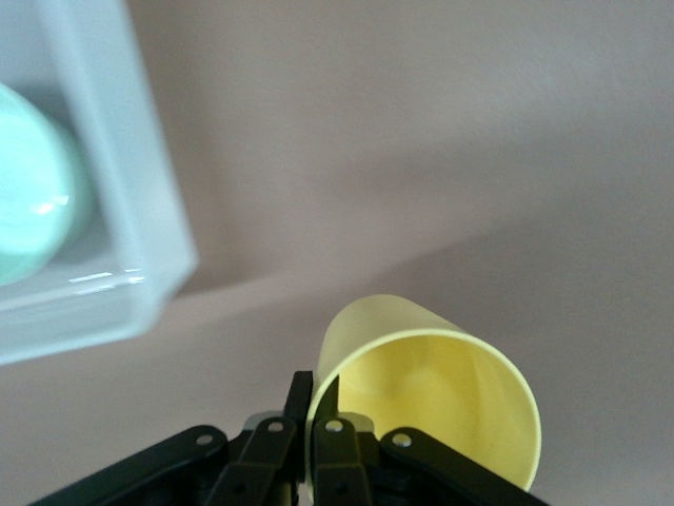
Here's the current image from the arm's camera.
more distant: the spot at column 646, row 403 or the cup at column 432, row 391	The spot at column 646, row 403.
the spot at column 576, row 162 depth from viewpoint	0.278 m.
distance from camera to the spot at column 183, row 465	0.100 m.
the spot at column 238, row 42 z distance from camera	0.255 m.
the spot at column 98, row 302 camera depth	0.273 m.
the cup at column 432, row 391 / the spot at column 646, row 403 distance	0.221 m.
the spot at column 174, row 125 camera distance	0.262 m.
